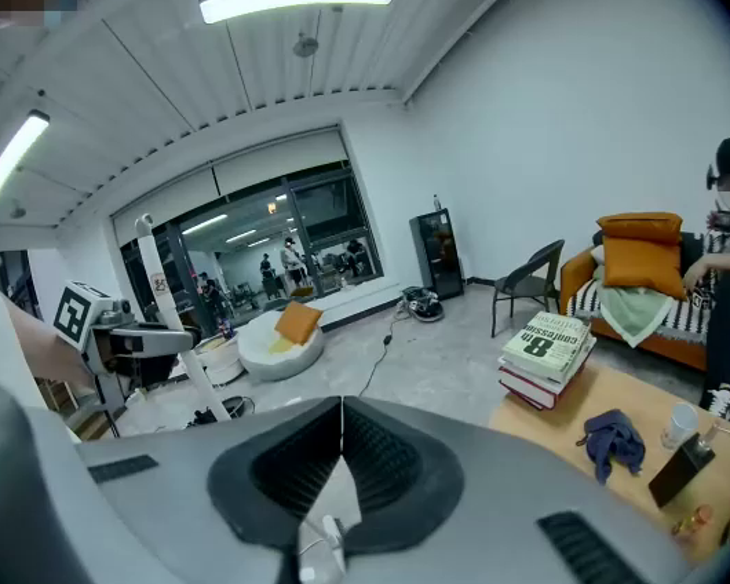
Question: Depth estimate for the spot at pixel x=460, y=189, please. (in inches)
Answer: 90.4 inches

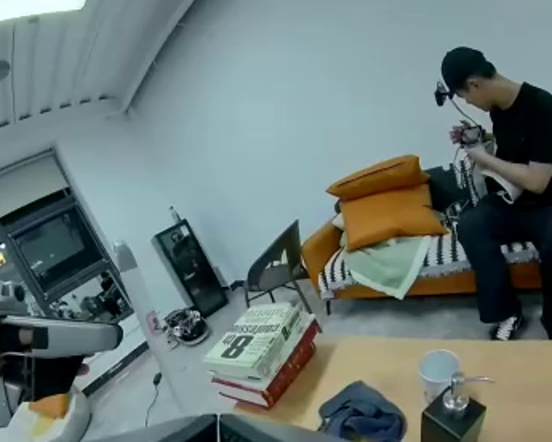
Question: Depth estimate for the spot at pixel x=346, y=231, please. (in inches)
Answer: 56.4 inches

